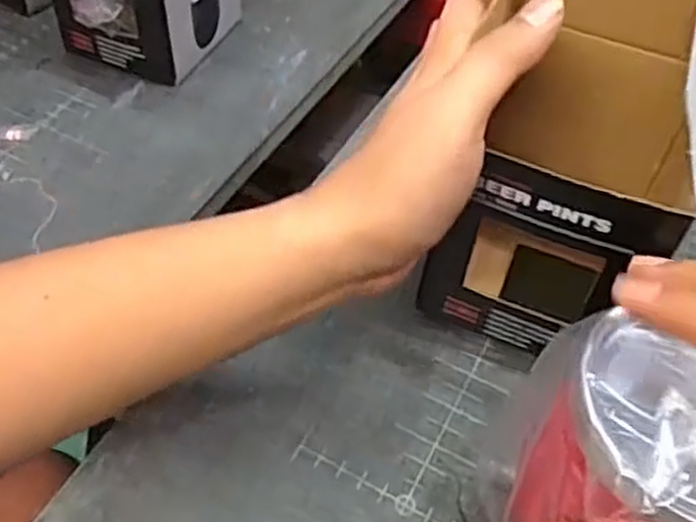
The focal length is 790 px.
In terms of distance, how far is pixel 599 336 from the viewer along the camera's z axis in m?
0.258

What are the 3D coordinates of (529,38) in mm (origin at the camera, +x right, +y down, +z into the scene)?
(63, -78, 271)

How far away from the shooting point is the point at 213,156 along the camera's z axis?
46.3 cm

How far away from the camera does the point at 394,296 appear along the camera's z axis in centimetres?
40.1

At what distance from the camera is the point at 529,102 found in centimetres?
37.0

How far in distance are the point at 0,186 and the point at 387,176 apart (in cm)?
27.1

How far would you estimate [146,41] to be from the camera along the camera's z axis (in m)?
0.481

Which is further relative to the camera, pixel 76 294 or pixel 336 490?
pixel 336 490

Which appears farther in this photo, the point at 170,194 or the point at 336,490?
the point at 170,194

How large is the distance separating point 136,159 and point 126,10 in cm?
9.6

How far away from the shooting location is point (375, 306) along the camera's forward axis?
39.9 centimetres

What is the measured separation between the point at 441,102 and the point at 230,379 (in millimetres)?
169

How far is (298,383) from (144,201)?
15.0cm

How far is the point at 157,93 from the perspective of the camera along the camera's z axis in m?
0.498

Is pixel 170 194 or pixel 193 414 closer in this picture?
pixel 193 414

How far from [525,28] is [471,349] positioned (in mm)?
165

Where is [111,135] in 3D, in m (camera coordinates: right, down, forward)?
(-0.144, -0.077, 0.471)

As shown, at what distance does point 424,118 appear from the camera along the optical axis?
0.272 m

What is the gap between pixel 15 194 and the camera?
0.439 metres

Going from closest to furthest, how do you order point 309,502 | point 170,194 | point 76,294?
1. point 76,294
2. point 309,502
3. point 170,194

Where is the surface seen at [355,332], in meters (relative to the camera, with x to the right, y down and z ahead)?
(0.003, 0.033, 0.389)

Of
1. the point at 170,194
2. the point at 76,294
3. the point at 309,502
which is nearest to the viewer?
the point at 76,294

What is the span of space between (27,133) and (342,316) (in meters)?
0.229
